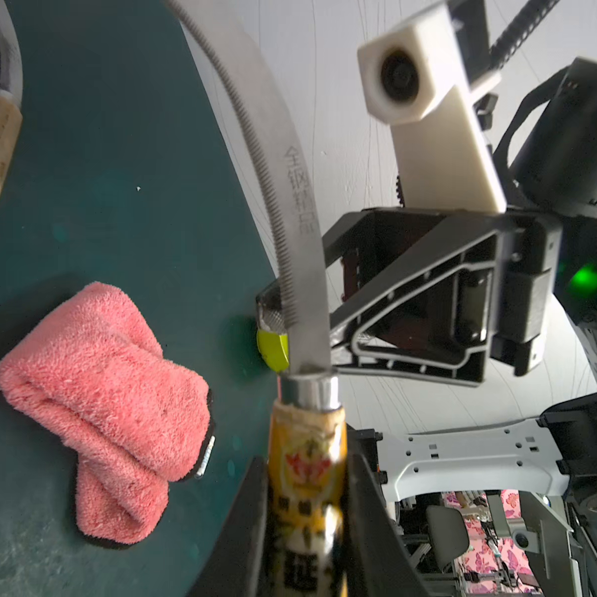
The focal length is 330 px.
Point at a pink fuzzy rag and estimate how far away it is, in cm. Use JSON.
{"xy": [87, 376], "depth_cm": 19.3}
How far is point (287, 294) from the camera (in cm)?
6.9
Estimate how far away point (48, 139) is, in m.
0.261
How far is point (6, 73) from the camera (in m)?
0.240
